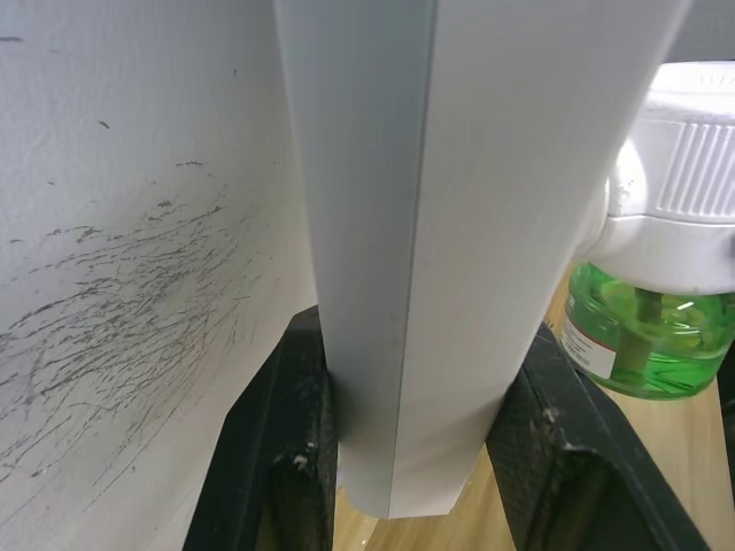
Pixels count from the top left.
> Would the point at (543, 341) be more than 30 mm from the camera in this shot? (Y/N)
Y.
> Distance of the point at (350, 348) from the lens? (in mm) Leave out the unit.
62
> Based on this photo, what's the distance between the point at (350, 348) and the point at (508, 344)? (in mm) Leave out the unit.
21
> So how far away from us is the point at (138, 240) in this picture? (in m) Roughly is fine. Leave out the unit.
0.12
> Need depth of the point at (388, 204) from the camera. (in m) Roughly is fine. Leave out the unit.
0.05
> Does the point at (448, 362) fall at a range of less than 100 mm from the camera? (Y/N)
Y.
